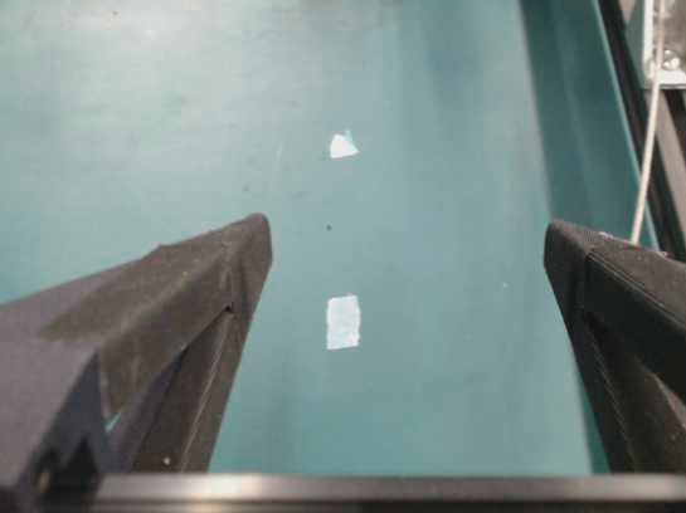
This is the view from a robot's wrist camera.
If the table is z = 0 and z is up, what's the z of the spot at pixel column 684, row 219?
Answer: It's 3.7 centimeters up.
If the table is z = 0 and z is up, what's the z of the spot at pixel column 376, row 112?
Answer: Its height is 0.0 centimeters.
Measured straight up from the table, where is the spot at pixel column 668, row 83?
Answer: It's 4.0 centimeters up.
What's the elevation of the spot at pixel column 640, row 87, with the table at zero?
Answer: It's 3.4 centimeters up.
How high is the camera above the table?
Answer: The camera is at 22.8 centimeters.
